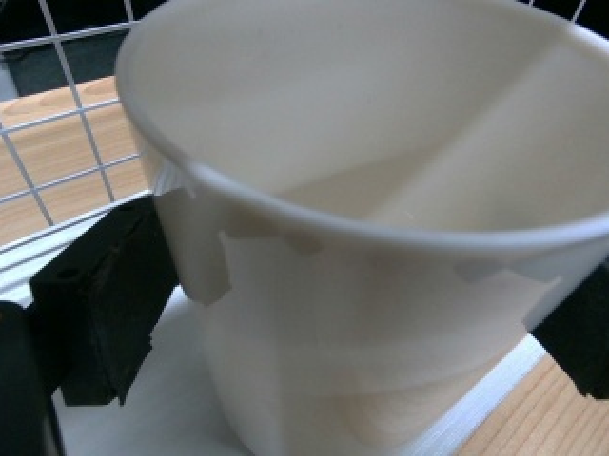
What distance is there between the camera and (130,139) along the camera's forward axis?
235 mm

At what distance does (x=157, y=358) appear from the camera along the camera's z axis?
0.141m

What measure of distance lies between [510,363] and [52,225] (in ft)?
0.632

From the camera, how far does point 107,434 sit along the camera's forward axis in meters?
0.125

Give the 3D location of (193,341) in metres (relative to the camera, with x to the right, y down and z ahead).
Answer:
(-0.039, 0.040, 0.146)

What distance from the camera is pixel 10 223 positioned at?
181 millimetres

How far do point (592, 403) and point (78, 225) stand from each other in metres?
0.216

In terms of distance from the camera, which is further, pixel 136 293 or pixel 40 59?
pixel 40 59

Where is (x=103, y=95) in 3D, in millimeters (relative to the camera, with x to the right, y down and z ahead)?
(-133, -88, 273)

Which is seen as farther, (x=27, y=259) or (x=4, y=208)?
(x=4, y=208)

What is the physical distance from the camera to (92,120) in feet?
0.804

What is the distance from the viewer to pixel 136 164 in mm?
218

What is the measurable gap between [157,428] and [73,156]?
0.524 feet

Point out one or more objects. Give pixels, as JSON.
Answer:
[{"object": "open white paper cup", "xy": [400, 190]}]

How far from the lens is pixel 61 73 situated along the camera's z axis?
5.253ft

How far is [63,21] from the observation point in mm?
1684

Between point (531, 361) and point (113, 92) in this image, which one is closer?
point (531, 361)

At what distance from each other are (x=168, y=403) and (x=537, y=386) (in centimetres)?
13.1
